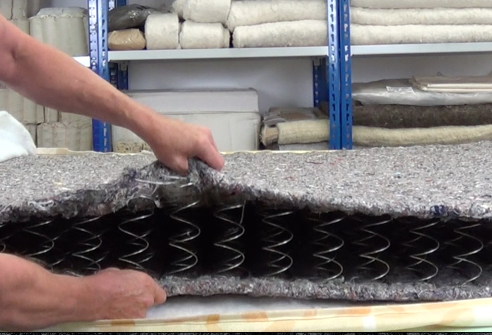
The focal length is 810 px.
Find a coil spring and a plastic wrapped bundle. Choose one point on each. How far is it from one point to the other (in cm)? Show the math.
Coil spring: at (184, 242), depth ≈ 168.7 cm
Plastic wrapped bundle: at (62, 29), depth ≈ 288.9 cm
Difference in the image plane ≈ 83.3 cm
Depth difference = 288.9 − 168.7 = 120.2 cm
Total distance = √(difference in the image plane² + depth difference²) = √(83.3² + 120.2²) = 146.2 cm
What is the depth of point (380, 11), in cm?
279.8
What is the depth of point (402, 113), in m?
2.832
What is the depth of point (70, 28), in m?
2.901
